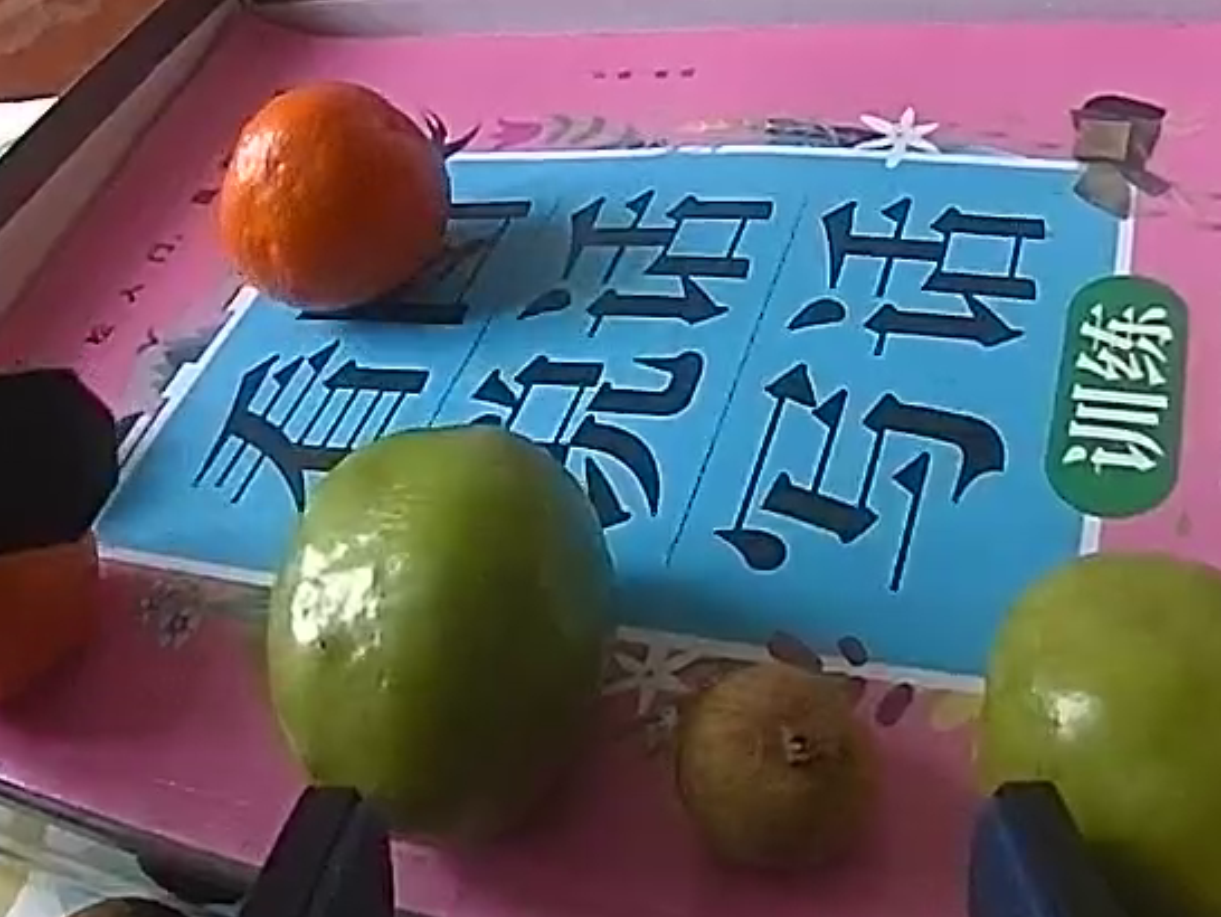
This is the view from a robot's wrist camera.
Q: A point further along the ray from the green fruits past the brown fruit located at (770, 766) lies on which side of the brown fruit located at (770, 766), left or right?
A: right
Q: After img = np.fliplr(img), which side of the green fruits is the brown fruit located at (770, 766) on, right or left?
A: left
